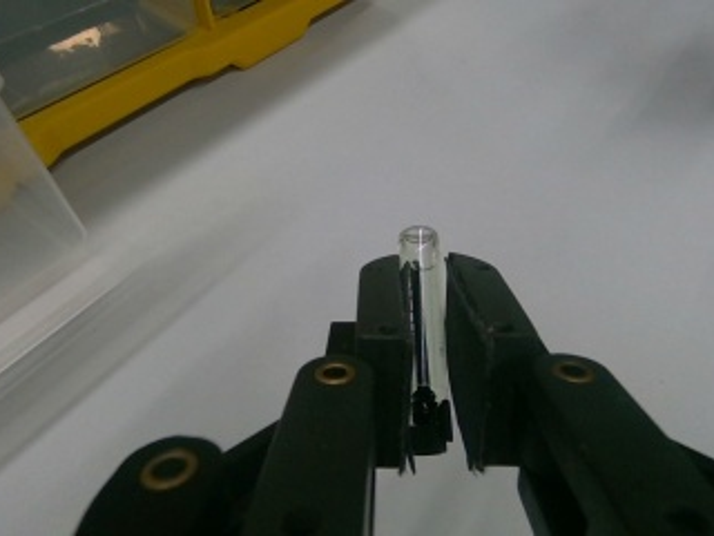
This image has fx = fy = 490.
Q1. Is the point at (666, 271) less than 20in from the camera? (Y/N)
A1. Y

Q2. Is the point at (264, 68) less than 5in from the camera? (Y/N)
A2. N

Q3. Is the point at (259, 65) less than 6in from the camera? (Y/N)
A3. N

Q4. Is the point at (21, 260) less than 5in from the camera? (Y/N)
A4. N

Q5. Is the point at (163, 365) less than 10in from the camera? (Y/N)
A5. Y

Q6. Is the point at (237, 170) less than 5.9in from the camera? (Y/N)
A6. N

